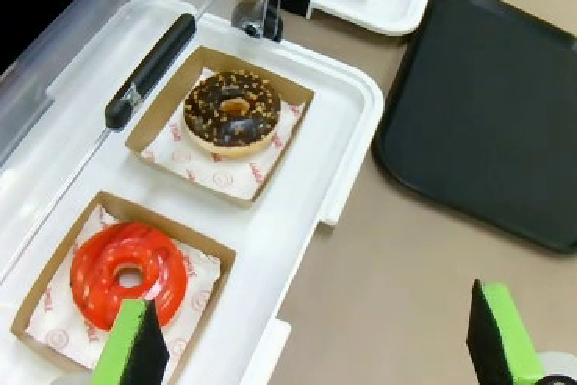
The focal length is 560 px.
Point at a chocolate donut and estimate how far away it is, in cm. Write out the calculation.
Position in the image: (232, 108)
Endpoints: (183, 113), (279, 113)
Size in the image = 279 - 183 = 96 px
Physical size ≈ 9.1 cm
Distance from the camera = focal length × physical size / size in the image = 560 × 9.1 / 96 = 53.1 cm
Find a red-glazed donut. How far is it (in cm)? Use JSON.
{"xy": [124, 246], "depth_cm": 43.1}
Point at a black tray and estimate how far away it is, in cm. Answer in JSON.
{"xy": [493, 132], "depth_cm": 59.2}
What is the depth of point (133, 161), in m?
0.513
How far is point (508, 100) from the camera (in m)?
0.622
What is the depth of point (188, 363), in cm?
41.5
